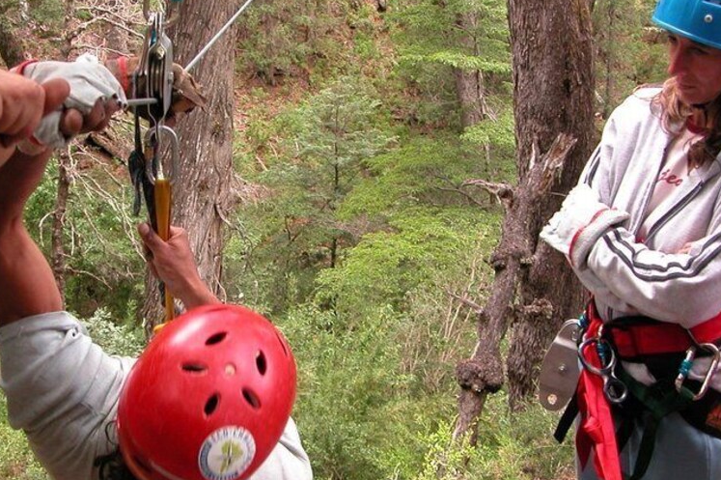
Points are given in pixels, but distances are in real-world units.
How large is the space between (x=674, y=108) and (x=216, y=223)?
5.00 metres

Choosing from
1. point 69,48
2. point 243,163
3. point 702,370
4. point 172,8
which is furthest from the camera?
point 243,163

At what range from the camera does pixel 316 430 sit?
24.4 ft

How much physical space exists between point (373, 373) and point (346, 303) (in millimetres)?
3392

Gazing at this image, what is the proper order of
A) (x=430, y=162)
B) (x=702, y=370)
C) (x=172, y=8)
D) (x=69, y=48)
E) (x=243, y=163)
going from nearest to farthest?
(x=702, y=370) → (x=172, y=8) → (x=69, y=48) → (x=430, y=162) → (x=243, y=163)

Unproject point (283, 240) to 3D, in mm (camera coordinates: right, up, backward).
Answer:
(-1465, -19, -15496)

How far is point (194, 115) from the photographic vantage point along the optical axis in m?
6.57

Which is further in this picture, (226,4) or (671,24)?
(226,4)

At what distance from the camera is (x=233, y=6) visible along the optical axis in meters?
6.62

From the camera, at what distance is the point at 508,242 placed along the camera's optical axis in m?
6.10

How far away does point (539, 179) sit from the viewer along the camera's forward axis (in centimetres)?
608

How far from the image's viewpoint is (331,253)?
15.7 m

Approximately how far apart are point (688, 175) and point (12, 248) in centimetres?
170

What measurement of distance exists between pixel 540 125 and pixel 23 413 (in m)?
5.18

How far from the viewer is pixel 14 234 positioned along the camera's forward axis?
6.15 ft

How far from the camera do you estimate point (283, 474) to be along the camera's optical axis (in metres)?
1.94

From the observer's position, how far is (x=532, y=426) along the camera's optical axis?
5.66 m

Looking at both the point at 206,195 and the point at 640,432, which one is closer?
the point at 640,432

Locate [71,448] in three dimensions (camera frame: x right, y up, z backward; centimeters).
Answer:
(-64, -46, -180)

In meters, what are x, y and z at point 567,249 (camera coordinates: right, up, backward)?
(0.57, -0.03, -2.26)

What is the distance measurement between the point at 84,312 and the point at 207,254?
8.01 m

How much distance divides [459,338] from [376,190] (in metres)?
4.17

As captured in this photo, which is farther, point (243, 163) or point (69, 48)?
point (243, 163)
